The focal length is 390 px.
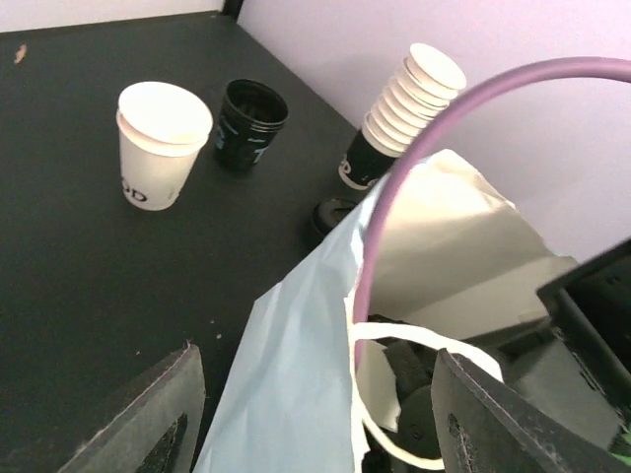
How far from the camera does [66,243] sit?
392mm

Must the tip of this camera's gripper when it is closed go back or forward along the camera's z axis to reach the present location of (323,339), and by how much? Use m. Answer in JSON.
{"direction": "forward", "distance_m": 0.083}

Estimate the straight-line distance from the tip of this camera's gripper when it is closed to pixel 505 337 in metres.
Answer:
0.144

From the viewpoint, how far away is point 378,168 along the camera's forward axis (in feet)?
2.016

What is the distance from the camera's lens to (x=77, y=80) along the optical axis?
52.0cm

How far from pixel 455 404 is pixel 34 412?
35.9cm

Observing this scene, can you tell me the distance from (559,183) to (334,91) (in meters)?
0.467

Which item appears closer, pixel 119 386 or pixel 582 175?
pixel 119 386

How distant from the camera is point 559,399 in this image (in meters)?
0.138

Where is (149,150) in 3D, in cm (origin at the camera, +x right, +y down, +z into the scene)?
(-16.2, -8.6, 37.1)

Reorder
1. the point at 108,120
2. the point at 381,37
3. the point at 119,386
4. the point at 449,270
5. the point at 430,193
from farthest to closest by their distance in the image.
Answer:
the point at 381,37 > the point at 108,120 > the point at 119,386 > the point at 449,270 > the point at 430,193

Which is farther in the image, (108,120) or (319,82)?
(319,82)

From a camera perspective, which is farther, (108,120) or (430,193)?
(108,120)

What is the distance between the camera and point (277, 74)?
75.4 cm

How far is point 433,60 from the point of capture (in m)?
0.517

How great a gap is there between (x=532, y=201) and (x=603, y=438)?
66.2 cm

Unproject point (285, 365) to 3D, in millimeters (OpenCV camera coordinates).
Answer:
(-17, 66, 201)

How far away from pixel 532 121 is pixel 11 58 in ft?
2.548

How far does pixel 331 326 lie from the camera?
175 millimetres

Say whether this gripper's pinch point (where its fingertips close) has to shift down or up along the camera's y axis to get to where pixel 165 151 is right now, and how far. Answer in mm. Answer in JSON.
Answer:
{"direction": "up", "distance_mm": 119}

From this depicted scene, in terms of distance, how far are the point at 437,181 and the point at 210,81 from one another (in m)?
0.541

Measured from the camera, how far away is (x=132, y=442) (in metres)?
0.062

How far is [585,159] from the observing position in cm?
63.9

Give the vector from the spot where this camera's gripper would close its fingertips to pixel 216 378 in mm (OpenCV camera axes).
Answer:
(-101, 107, 290)

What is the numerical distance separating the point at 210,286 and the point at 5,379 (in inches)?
7.64

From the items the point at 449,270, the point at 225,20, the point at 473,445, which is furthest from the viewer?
the point at 225,20

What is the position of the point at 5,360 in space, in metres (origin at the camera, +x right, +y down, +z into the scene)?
(-0.259, 0.101, 0.318)
